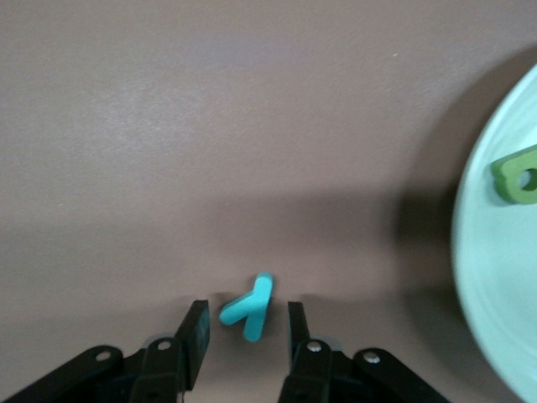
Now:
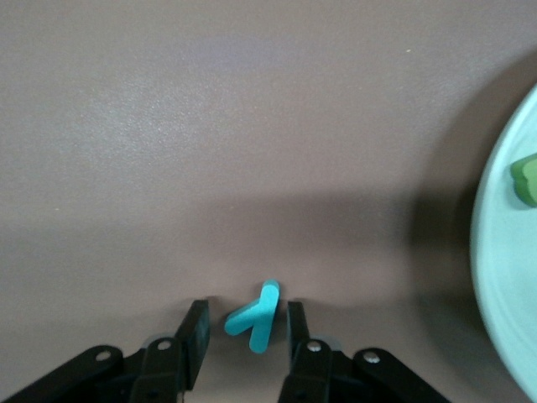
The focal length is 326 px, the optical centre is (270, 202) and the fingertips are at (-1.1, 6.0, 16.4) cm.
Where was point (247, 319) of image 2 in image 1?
[241, 310]
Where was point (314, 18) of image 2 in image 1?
[305, 23]
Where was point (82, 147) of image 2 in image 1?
[84, 146]
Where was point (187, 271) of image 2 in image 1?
[185, 264]
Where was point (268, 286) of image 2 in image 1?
[262, 278]
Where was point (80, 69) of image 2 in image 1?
[81, 71]
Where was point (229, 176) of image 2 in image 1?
[224, 174]
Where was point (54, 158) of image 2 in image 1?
[57, 156]
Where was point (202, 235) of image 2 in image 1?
[199, 230]
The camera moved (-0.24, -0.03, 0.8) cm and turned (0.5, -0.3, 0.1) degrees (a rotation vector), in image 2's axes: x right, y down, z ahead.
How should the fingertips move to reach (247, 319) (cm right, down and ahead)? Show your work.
In image 1: (241, 310)
Lens distortion: small
Corrected for the turn = (241, 310) rotated by (-0.5, 0.3, -0.1) degrees = (243, 313)
Shift in y = 313 - 319 = -6 px, too small to triangulate
Depth by eye: about 15.7 cm
Right of the camera = (x - centre x) * depth / focal length = (247 - 270) * 15.7 / 326 = -1.1 cm
Down from the camera = (y - centre y) * depth / focal length = (319 - 202) * 15.7 / 326 = 5.6 cm
Offset = (right, down, depth) - fingertips = (-1.1, 5.6, 15.7) - (-1.1, 6.0, 16.4) = (0.0, -0.4, -0.7) cm
Between the fingers? yes
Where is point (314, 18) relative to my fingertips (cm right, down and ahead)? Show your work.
In image 1: (305, 23)
Lens distortion: small, but the point shifts too little to triangulate reliably
Depth by eye: about 14.8 cm
Right of the camera = (x - centre x) * depth / focal length = (314 - 270) * 14.8 / 326 = 2.0 cm
Down from the camera = (y - centre y) * depth / focal length = (18 - 202) * 14.8 / 326 = -8.4 cm
Offset = (right, down, depth) - fingertips = (2.0, -8.4, 14.8) - (-1.1, 6.0, 16.4) = (3.1, -14.4, -1.6) cm
Between the fingers? no
